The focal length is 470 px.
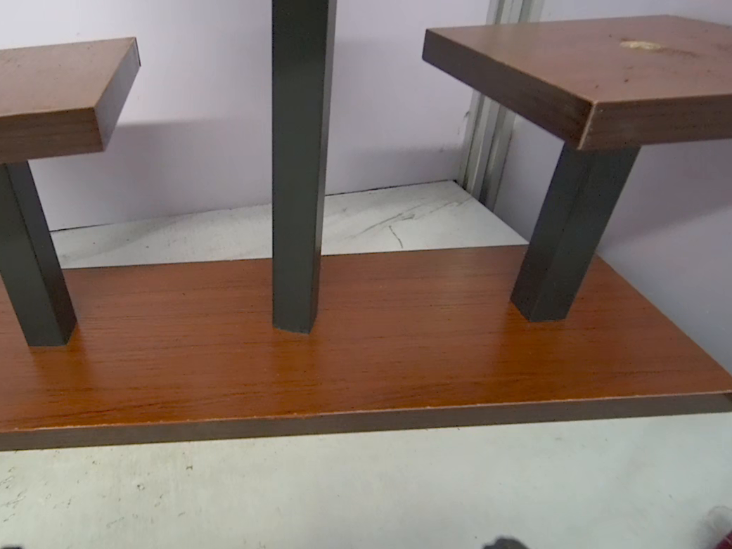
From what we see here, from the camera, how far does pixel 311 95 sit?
0.220 metres

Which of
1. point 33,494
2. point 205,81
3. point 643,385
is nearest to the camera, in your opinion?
point 33,494

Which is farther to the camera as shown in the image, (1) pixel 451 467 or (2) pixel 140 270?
(2) pixel 140 270

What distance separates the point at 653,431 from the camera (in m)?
0.289

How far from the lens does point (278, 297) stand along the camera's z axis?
0.283 metres

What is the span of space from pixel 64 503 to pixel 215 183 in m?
0.302

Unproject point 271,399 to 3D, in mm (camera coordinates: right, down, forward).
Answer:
(-52, 63, 251)

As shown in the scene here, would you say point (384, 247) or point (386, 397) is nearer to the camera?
point (386, 397)

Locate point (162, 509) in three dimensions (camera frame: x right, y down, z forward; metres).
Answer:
(-0.097, 0.105, 0.206)

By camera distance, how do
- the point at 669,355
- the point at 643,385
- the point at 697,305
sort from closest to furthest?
the point at 643,385 < the point at 669,355 < the point at 697,305

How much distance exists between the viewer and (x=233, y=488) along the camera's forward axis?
22.2 centimetres

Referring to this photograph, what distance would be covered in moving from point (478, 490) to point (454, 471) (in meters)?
0.013

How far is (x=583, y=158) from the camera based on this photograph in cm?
27.3

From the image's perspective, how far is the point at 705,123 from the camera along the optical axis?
0.201m

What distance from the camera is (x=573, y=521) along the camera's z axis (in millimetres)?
240

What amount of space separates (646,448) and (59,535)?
295 millimetres

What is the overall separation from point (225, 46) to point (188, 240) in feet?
0.505

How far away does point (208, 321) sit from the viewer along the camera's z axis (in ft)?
0.971

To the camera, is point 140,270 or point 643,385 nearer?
point 643,385

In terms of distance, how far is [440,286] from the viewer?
0.350 meters

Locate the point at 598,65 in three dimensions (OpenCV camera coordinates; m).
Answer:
(0.090, -0.079, 0.226)

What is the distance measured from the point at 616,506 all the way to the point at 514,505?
4.7 centimetres

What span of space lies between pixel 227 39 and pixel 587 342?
33.2cm
